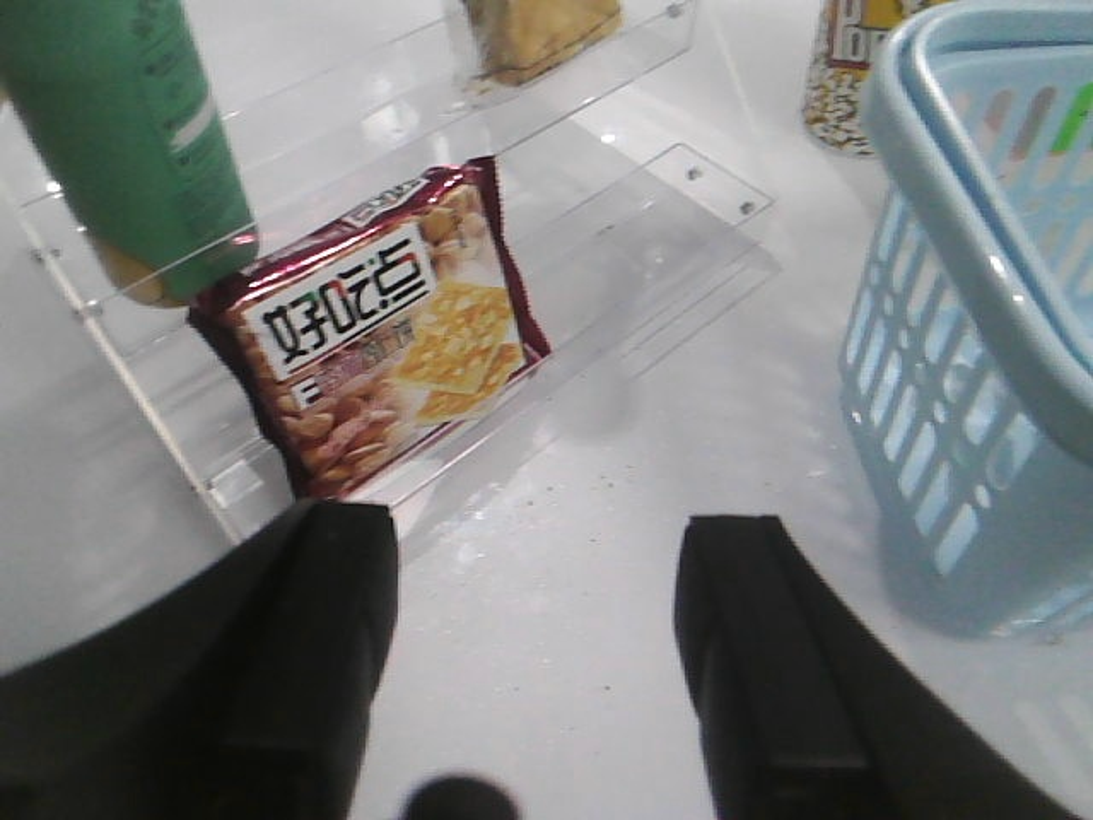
Is the maroon-edged cracker packet's width bigger than 9.7 centimetres?
1: No
2: Yes
2: Yes
How much distance lies between the green bottle located at 105,77 and the maroon-edged cracker packet located at 378,333, point to point?
1: 13.7 centimetres
2: 22.8 centimetres
1: 13.7 centimetres
From this vantage point, how far off is the green bottle?
1: 41.5 centimetres
2: 27.9 centimetres
2: 27.9 centimetres
